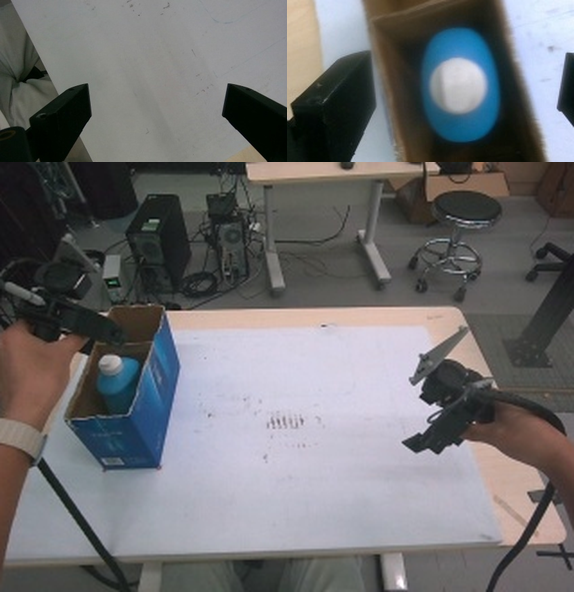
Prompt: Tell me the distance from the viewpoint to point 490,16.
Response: About 211 millimeters.

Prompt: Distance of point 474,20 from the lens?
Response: Depth: 236 millimeters.

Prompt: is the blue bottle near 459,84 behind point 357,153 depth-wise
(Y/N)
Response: N

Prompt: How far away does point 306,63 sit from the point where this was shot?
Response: Roughly 410 millimeters.

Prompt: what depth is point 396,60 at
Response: Depth: 230 millimeters.

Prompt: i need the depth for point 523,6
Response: It's 343 millimeters away.

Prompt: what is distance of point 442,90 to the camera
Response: Approximately 152 millimeters.

